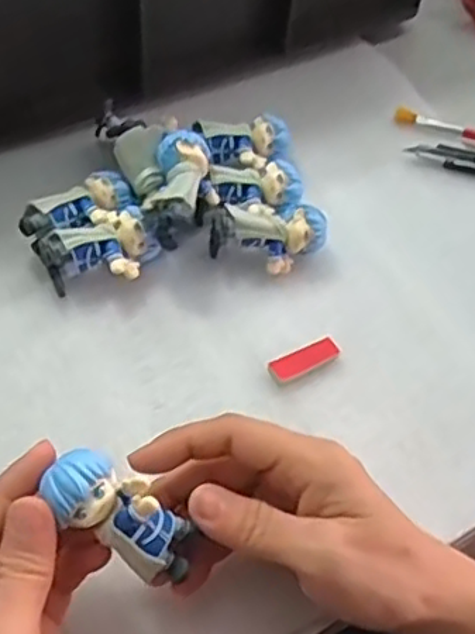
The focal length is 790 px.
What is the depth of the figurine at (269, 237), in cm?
42.2
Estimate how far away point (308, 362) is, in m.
0.39
